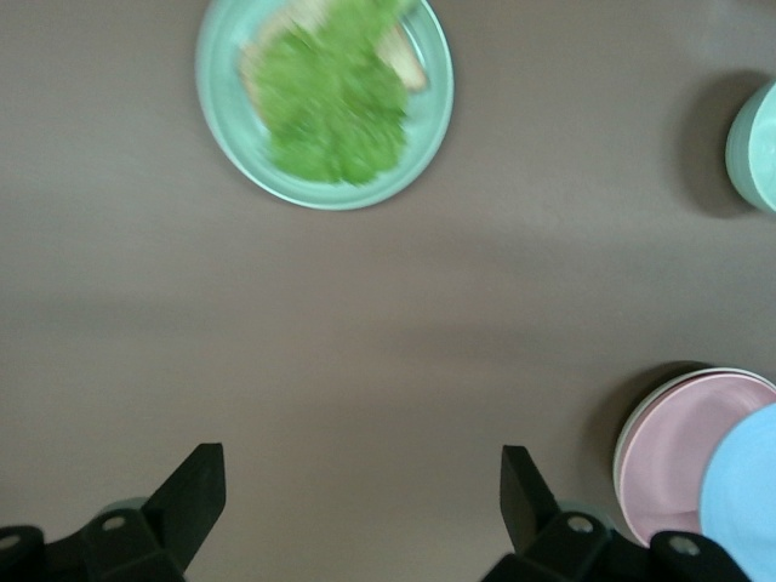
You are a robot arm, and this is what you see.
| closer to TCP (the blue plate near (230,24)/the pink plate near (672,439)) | the blue plate |
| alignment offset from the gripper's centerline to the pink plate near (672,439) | 29.1 cm right and 10.8 cm down |
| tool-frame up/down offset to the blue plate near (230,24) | 25.7 cm up |
